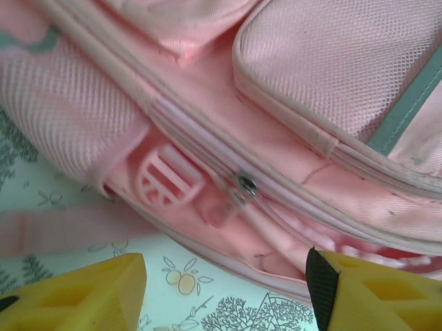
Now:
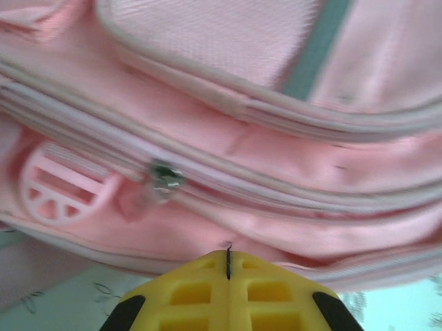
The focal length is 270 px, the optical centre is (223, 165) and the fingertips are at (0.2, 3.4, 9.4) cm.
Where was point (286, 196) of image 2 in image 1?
[341, 223]
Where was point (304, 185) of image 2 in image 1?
[356, 218]
